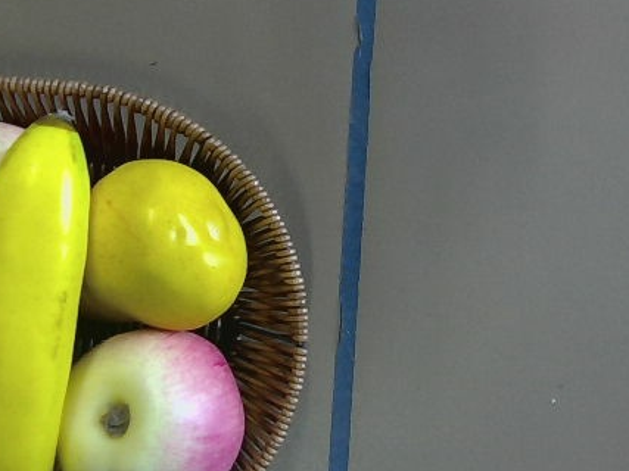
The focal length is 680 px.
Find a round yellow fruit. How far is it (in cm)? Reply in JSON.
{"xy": [162, 239], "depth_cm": 27.7}
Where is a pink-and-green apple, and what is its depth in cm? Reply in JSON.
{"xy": [152, 423], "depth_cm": 27.4}
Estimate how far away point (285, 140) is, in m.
0.359
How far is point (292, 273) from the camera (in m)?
0.317
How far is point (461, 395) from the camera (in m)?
0.361
